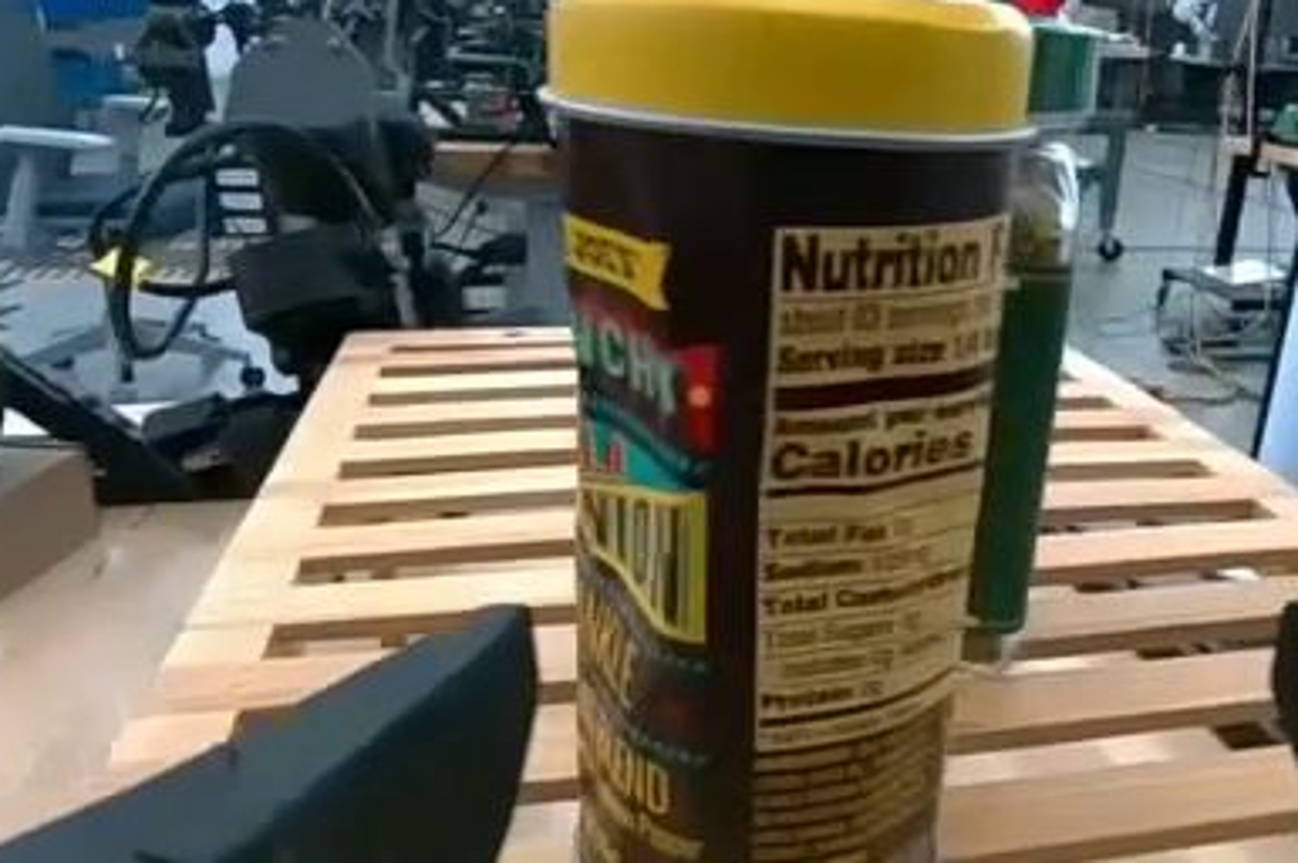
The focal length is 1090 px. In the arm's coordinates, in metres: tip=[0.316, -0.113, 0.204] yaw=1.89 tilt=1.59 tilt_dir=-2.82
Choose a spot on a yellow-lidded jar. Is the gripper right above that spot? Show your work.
Yellow-lidded jar: at (797, 456)
Where the gripper would land: (913, 671)
Gap right in the picture ≈ -0.012 m
Gap up in the picture ≈ 0.002 m
Picture right, in the arm's axes = (cos(yaw), sin(yaw)) = (cos(1.89), sin(1.89)) = (-0.314, 0.949)
Picture up, in the arm's axes = (-sin(yaw), cos(yaw)) = (-0.949, -0.314)
Move = gap right * picture right + gap up * picture up = -0.012 * (-0.314, 0.949) + 0.002 * (-0.949, -0.314) = (0.002, -0.012) m
Goal = tip + move = (0.316, -0.113) + (0.002, -0.012) = (0.318, -0.125) m
Length of the move = sqrt(0.002^2 + (-0.012)^2) = 0.012 m
Lined up (within 0.02 m)? 0.012 < 0.02, so yes
